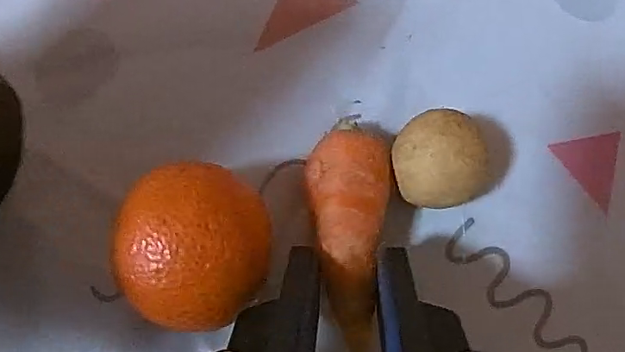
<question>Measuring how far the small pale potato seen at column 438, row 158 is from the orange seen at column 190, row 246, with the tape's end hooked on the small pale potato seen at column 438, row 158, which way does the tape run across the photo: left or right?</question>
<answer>left</answer>
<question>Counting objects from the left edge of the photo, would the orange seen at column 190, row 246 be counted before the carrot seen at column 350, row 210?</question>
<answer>yes</answer>
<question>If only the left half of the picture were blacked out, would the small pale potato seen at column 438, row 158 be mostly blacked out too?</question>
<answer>no</answer>
